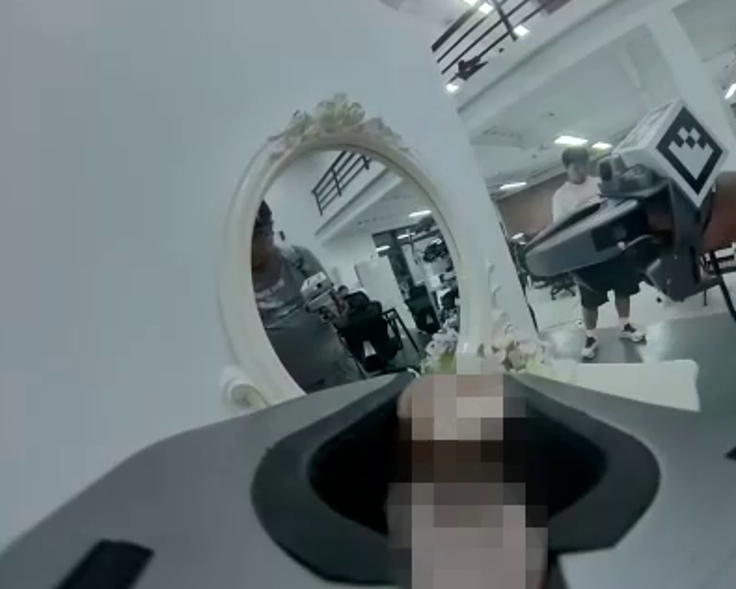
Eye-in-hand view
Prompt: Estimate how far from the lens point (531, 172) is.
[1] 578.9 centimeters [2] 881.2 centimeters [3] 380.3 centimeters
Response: 3

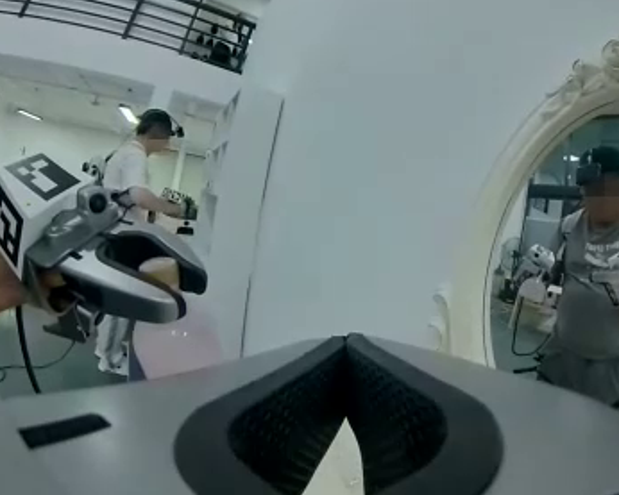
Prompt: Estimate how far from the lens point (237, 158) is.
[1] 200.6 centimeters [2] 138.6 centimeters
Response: 2

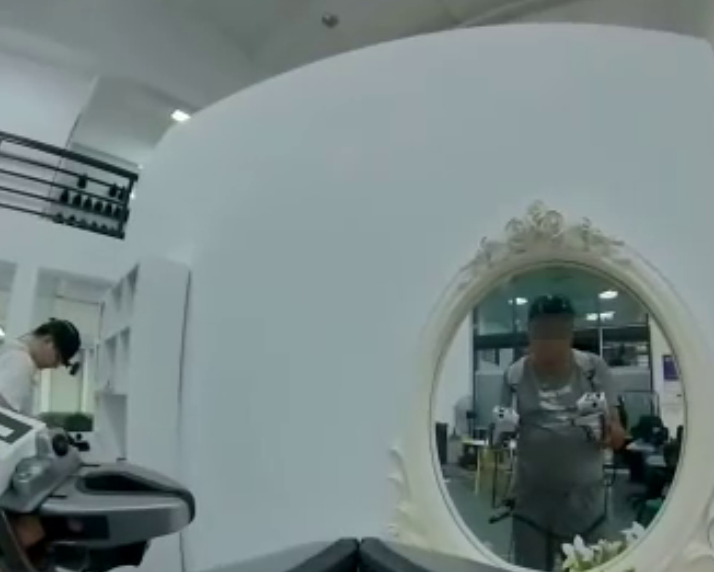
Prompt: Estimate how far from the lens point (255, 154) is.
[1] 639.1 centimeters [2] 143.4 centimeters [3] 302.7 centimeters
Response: 2

